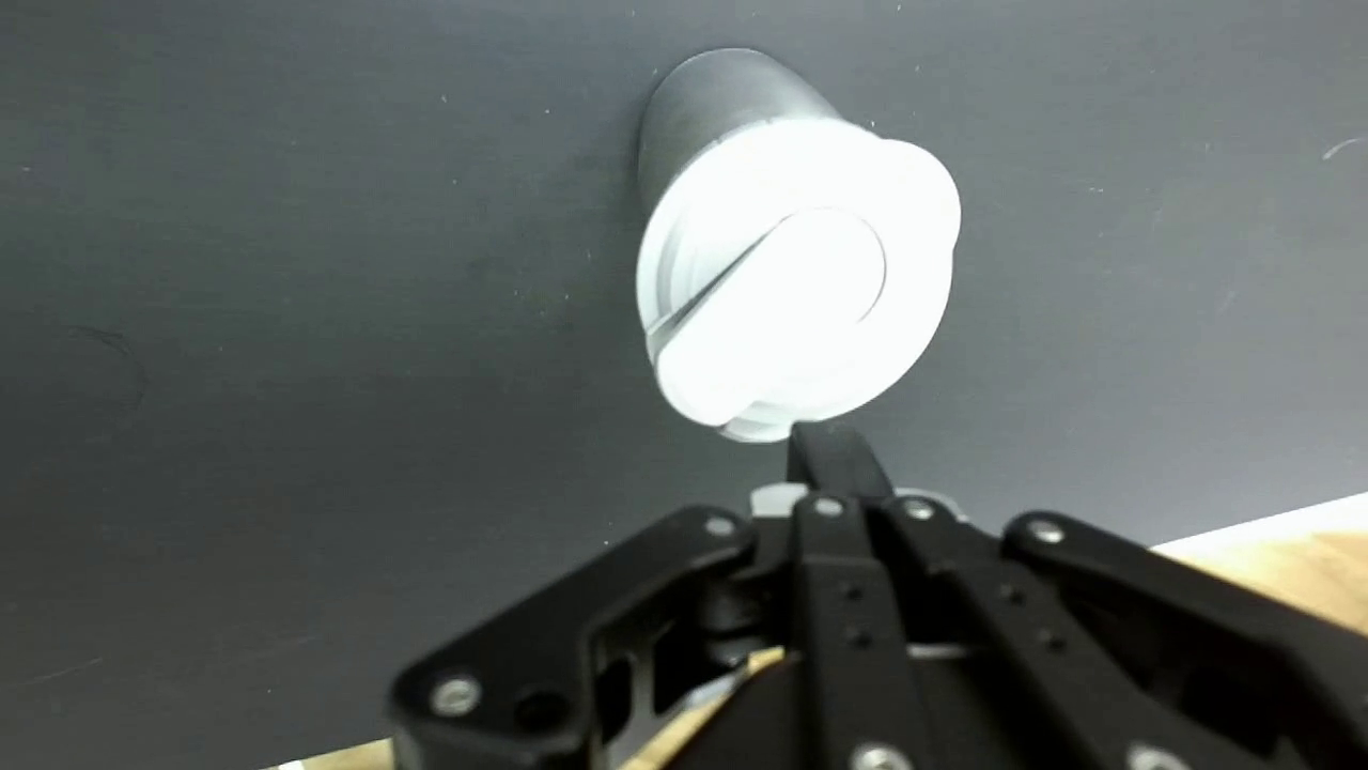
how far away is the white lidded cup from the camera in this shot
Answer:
7.8 inches
